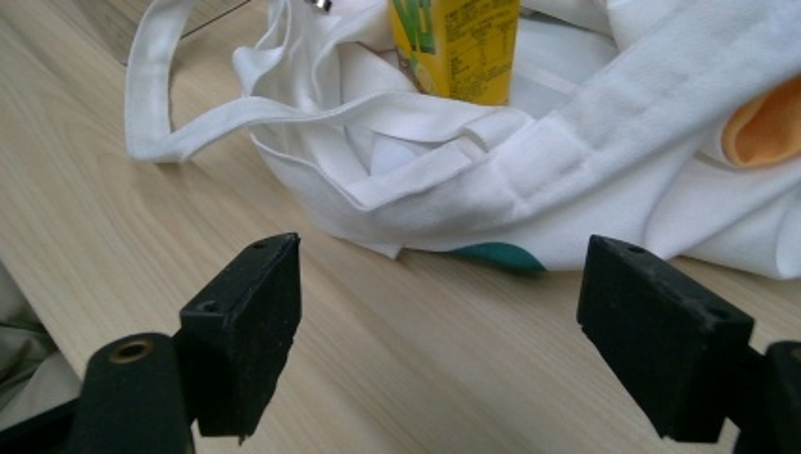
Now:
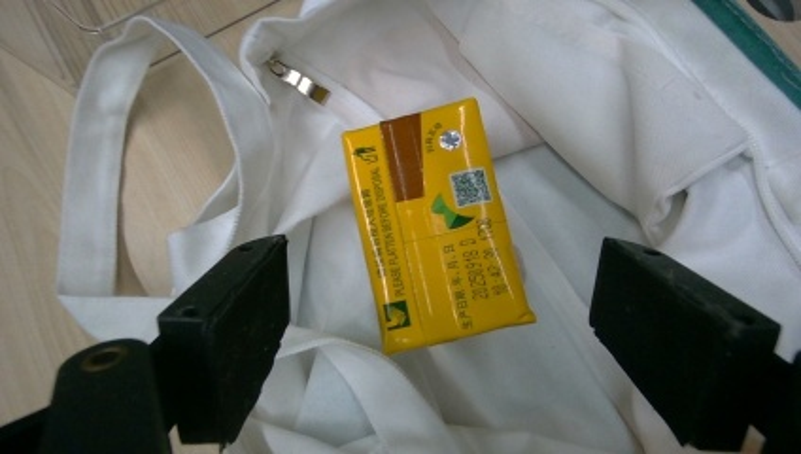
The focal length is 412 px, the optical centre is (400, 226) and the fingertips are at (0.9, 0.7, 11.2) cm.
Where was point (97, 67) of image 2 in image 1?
[146, 23]
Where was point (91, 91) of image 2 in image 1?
[142, 43]
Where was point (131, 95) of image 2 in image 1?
[172, 47]
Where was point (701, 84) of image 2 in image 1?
out of view
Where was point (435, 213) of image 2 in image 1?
out of view
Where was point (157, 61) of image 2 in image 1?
[188, 34]
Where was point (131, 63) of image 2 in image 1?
[172, 21]
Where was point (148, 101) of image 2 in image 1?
[184, 59]
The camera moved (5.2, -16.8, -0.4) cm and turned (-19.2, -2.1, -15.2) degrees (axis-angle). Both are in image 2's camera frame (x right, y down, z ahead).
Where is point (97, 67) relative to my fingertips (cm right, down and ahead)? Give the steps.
Match in image 1: (146, 23)
Lens distortion: small
With the camera's turn undone = (146, 23) rotated by (19.2, 2.1, 15.2) degrees = (192, -268)
Shift in y = -268 − 67 = -335 px
Pixels from centre = -268 − 226 = -494 px
Depth = (focal length × move down − pixels from centre × move ahead) ÷ shift = (412 × (-16.8) − (-494) × (-0.4)) ÷ (-335) = (-6921.6 − 197.6) ÷ (-335) = -7119.2 ÷ (-335) = 21.3 cm
Right of the camera ≈ -15.8 cm
Down from the camera ≈ -8.3 cm
From the fingertips = (right, down, depth) − fingertips = (-15.8, -8.3, 21.3) − (0.9, 0.7, 11.2) = (-16.7, -9.0, 10.1) cm
Would closing now pinch that exact spot? no
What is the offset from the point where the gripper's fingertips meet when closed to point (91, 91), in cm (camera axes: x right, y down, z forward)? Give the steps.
Match in image 1: (142, 43)
Lens distortion: small
With the camera's turn undone = (142, 43) rotated by (19.2, 2.1, 15.2) degrees = (185, -236)
Shift in y = -236 − 91 = -327 px
Pixels from centre = -236 − 226 = -462 px
Depth = (focal length × move down − pixels from centre × move ahead) ÷ shift = (412 × (-16.8) − (-462) × (-0.4)) ÷ (-327) = (-6921.6 − 184.8) ÷ (-327) = -7106.4 ÷ (-327) = 21.7 cm
Right of the camera ≈ -16.4 cm
Down from the camera ≈ -7.2 cm
From the fingertips = (right, down, depth) − fingertips = (-16.4, -7.2, 21.7) − (0.9, 0.7, 11.2) = (-17.3, -7.9, 10.5) cm
Would closing now pinch that exact spot? no
